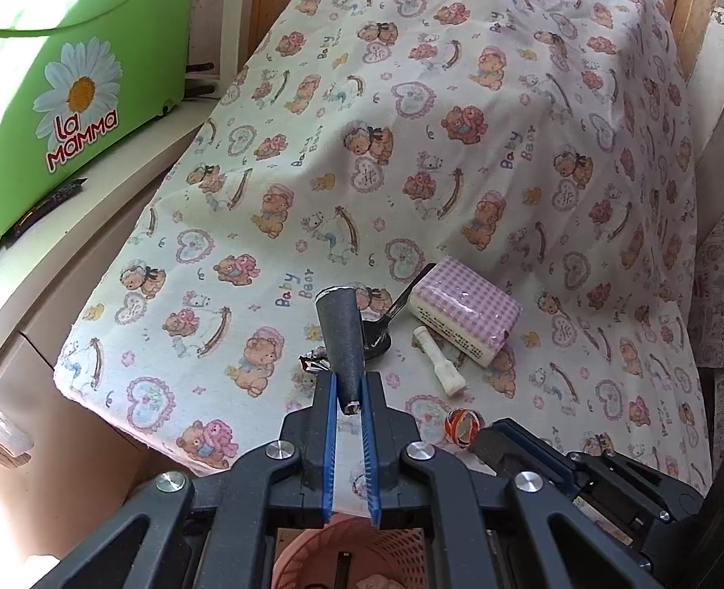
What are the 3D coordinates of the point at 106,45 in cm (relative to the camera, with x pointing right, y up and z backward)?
(-23.5, 23.3, -20.1)

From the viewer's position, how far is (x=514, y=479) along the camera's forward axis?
6.7 cm

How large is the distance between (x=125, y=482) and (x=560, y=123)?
67.2 centimetres

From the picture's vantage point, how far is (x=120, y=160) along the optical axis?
0.288 meters

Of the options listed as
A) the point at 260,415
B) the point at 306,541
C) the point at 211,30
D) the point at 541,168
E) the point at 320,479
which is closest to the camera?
the point at 320,479

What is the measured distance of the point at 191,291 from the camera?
0.228 metres

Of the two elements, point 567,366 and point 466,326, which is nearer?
point 466,326

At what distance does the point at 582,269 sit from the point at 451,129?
0.178m

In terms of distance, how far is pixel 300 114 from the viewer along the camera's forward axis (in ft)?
0.906

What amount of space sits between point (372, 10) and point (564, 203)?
250mm

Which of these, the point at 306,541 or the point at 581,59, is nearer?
the point at 581,59

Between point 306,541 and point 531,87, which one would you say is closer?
point 531,87

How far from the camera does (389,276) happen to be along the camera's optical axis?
0.275 m

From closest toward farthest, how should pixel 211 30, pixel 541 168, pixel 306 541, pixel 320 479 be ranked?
1. pixel 320 479
2. pixel 541 168
3. pixel 306 541
4. pixel 211 30

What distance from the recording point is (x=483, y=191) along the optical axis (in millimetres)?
256

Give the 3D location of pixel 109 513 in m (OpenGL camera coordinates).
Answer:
(-0.362, -0.324, -0.341)

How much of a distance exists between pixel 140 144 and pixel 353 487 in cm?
39.3

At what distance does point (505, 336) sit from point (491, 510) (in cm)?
17.0

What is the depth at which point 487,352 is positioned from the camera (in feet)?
0.734

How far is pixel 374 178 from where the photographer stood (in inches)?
10.20

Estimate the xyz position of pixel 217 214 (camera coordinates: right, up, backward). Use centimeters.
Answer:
(-11.7, 6.5, -26.5)

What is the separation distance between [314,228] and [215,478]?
0.740 feet

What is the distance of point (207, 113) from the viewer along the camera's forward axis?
15.32 inches
